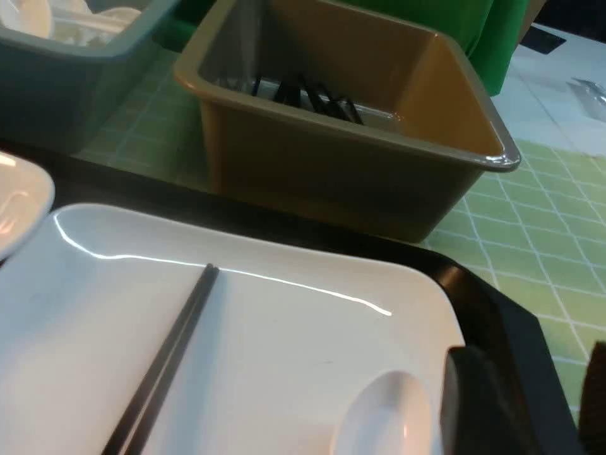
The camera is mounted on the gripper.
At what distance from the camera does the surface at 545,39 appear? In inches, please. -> 46.6 inches
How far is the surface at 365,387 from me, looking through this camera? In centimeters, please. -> 29.5 centimeters
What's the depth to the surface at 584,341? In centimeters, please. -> 37.7 centimeters
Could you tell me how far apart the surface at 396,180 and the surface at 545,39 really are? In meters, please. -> 0.987 meters
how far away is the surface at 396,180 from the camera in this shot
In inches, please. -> 14.9 inches
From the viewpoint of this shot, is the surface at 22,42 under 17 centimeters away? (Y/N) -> N
